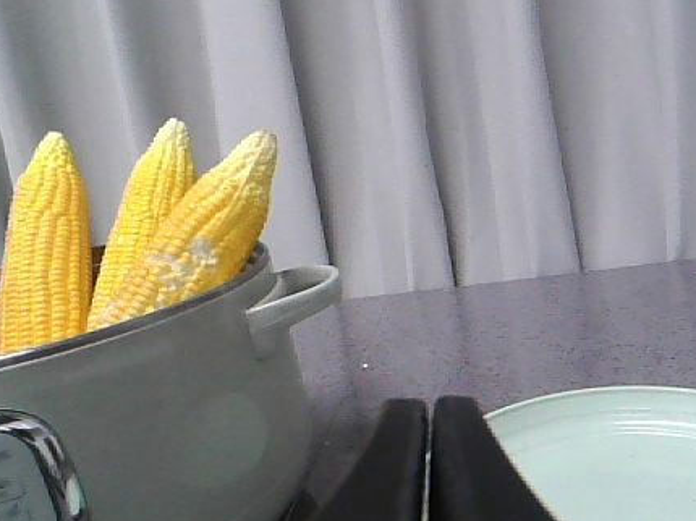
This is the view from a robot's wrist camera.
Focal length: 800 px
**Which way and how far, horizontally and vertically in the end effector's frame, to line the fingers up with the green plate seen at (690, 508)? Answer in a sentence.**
Move the gripper 11.8 cm to the right and 16.6 cm down.

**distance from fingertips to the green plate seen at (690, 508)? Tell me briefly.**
28.4 cm away.

